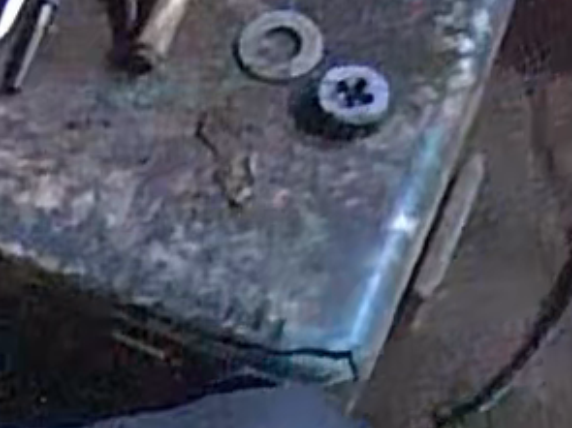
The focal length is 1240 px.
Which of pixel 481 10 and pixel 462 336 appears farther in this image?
pixel 462 336

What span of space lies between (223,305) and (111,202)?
0.249ft

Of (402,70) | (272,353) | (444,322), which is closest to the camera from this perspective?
(272,353)

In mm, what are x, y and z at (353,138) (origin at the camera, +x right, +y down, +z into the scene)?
(33, -37, 606)

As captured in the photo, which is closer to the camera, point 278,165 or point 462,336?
point 278,165

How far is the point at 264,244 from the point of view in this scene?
1.893 feet

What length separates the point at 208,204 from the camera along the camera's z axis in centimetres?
58.7

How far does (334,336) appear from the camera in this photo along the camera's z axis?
1.826 ft

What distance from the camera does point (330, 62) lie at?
628 mm

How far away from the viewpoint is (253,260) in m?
0.573

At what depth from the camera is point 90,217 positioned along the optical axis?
1.903 ft

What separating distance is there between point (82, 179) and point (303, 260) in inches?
4.48

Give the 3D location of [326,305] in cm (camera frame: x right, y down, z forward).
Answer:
(1.8, 4.1, 56.4)

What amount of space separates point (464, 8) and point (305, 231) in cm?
15.6

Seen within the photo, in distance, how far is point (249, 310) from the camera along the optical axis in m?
0.559

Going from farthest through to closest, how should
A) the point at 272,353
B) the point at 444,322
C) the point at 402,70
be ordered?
the point at 444,322, the point at 402,70, the point at 272,353

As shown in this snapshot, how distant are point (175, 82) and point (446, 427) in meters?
0.401

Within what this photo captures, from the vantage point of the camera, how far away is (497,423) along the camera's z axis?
3.009 ft

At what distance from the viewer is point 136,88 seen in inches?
24.28

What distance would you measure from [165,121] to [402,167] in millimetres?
119

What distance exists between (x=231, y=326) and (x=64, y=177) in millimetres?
111

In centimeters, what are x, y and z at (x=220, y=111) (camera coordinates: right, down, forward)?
(-3.3, -5.1, 61.7)

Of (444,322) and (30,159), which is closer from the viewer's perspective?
(30,159)
